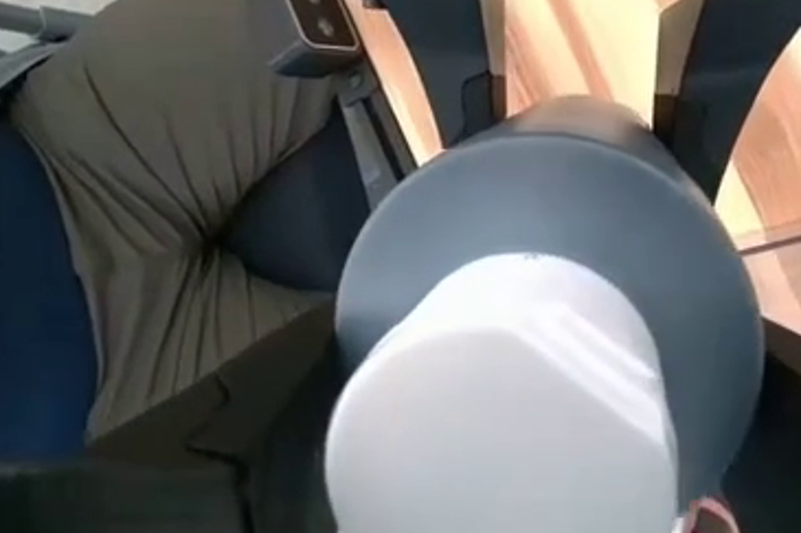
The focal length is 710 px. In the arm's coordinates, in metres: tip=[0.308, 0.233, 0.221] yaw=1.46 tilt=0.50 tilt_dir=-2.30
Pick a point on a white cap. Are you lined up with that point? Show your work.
White cap: pixel (505, 380)
Where the gripper would land: (530, 317)
Error right in the picture ≈ 0.013 m, after correcting for the viewing angle (in raw pixels, the point is left of the landing spot)
Error up in the picture ≈ 0.006 m, after correcting for the viewing angle (in raw pixels, the point is below the landing spot)
Picture right, in the arm's axes = (cos(yaw), sin(yaw)) = (cos(1.46), sin(1.46)) = (0.111, 0.994)
Picture up, in the arm's axes = (-sin(yaw), cos(yaw)) = (-0.994, 0.111)
Move = error right · picture right + error up · picture up = 0.013 · (0.111, 0.994) + 0.006 · (-0.994, 0.111) = (-0.005, 0.014) m
Goal = tip + move = (0.308, 0.233) + (-0.005, 0.014) = (0.303, 0.247) m
Distance to move = √((-0.005)² + 0.014²) = 0.015 m
Lined up (within 0.02 m)? 0.015 < 0.02, so yes
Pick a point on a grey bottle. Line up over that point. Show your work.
Grey bottle: pixel (551, 257)
Where the gripper would land: (530, 317)
Error right in the picture ≈ 0.013 m
Error up in the picture ≈ 0.015 m
Picture right, in the arm's axes = (cos(yaw), sin(yaw)) = (cos(1.46), sin(1.46)) = (0.111, 0.994)
Picture up, in the arm's axes = (-sin(yaw), cos(yaw)) = (-0.994, 0.111)
Move = error right · picture right + error up · picture up = 0.013 · (0.111, 0.994) + 0.015 · (-0.994, 0.111) = (-0.013, 0.015) m
Goal = tip + move = (0.308, 0.233) + (-0.013, 0.015) = (0.295, 0.248) m
Distance to move = √((-0.013)² + 0.015²) = 0.01985 m
Already lined up (within 0.02 m)? 0.01985 < 0.02, so yes
